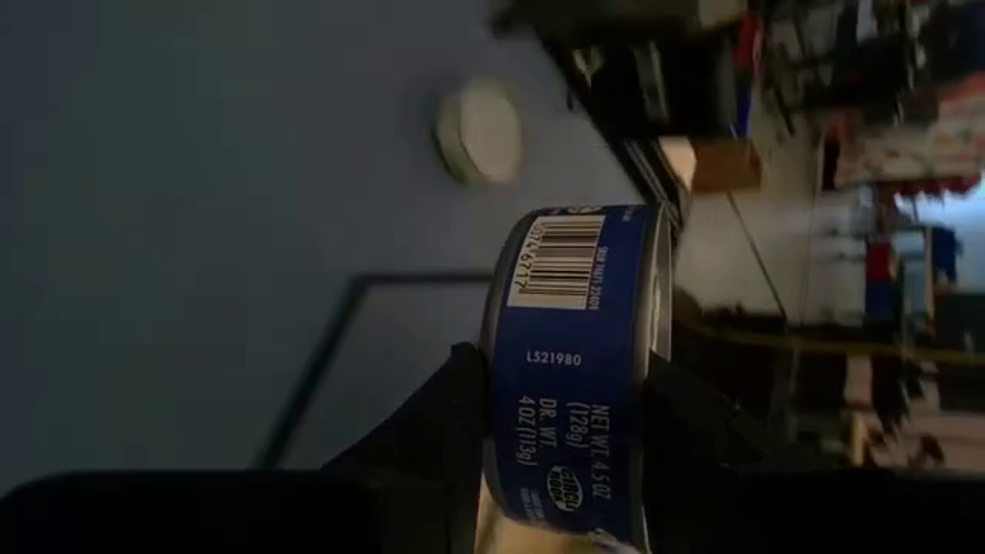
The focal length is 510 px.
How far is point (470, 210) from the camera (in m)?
0.443
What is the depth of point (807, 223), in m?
4.796
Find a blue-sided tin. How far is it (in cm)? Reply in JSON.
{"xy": [576, 325], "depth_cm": 9.0}
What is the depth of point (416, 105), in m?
0.401
